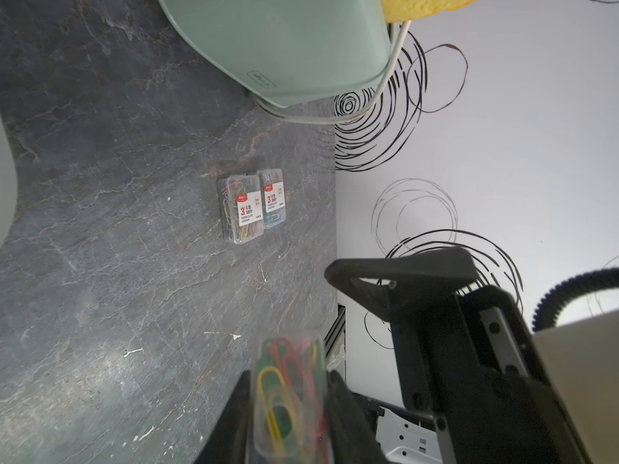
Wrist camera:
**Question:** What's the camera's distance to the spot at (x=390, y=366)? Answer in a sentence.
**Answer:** The z-distance from the camera to the spot at (x=390, y=366) is 75.9 cm.

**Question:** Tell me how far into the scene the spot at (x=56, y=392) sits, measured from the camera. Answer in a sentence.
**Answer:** The picture puts the spot at (x=56, y=392) at a depth of 15.2 cm.

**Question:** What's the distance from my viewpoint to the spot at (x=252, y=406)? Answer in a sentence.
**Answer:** Looking through the camera, the spot at (x=252, y=406) is about 7.4 cm away.

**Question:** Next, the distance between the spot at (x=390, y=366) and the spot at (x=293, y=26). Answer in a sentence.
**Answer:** A straight line from the spot at (x=390, y=366) to the spot at (x=293, y=26) would be 79.2 cm long.

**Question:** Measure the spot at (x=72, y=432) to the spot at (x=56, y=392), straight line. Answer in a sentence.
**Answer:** The distance of the spot at (x=72, y=432) from the spot at (x=56, y=392) is about 3.2 cm.

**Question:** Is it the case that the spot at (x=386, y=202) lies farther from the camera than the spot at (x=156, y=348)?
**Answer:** yes

